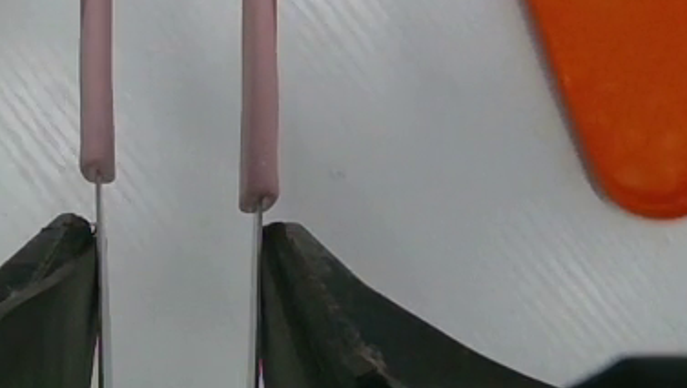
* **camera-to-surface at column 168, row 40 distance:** 0.27 meters
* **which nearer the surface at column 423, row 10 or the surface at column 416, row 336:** The surface at column 416, row 336
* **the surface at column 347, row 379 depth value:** 0.08 meters
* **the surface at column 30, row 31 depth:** 0.26 meters
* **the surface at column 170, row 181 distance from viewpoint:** 0.28 meters
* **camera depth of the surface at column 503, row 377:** 0.08 meters
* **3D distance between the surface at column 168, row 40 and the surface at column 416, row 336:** 0.20 meters
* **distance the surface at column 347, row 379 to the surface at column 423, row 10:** 0.22 meters
